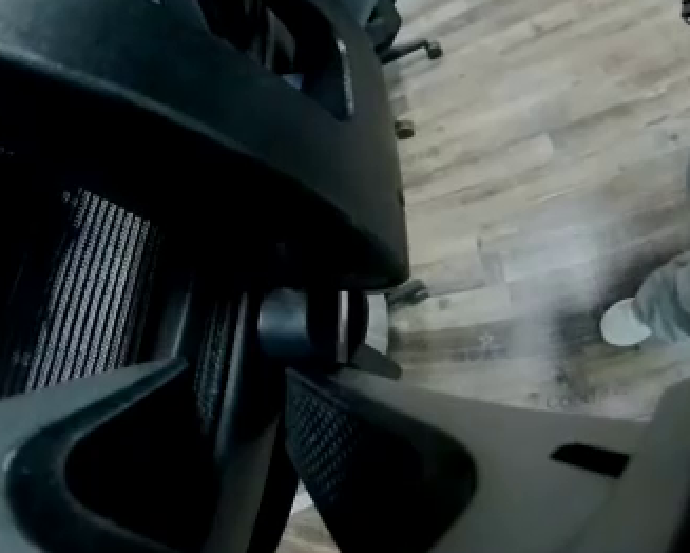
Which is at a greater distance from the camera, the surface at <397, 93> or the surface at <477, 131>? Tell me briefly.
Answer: The surface at <397, 93> is more distant.
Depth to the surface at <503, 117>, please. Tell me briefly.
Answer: Around 107.0 cm.
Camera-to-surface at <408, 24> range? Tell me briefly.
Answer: Roughly 136.1 cm from the viewpoint.
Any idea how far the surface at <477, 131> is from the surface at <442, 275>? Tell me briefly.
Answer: It's about 53.4 cm.
